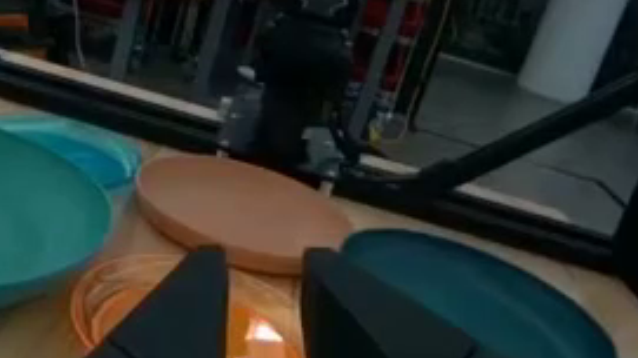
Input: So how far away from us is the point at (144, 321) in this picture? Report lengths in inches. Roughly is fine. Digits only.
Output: 3
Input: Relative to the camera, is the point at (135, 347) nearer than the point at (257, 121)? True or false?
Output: true
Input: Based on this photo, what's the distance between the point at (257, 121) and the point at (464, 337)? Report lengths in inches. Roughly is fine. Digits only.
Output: 27
